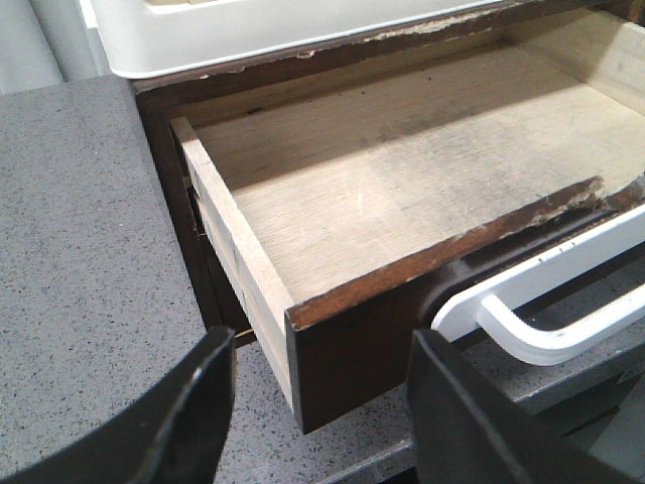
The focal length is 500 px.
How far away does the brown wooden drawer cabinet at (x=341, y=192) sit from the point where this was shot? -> 30.8 cm
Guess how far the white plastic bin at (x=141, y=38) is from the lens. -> 21.7 cm
